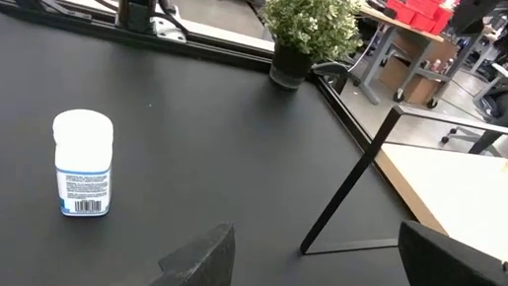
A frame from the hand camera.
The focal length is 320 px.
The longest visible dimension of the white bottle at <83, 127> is 9 cm.
